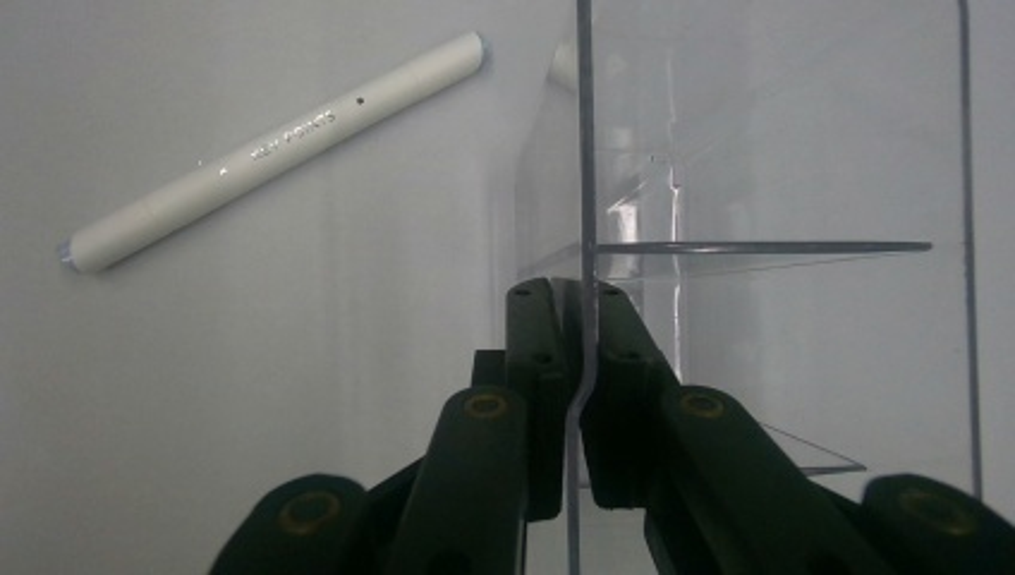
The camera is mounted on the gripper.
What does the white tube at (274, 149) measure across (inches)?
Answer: 0.5 inches
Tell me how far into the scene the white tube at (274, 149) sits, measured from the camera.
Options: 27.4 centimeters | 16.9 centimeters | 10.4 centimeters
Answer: 16.9 centimeters
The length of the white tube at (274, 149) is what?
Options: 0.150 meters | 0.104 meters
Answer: 0.150 meters
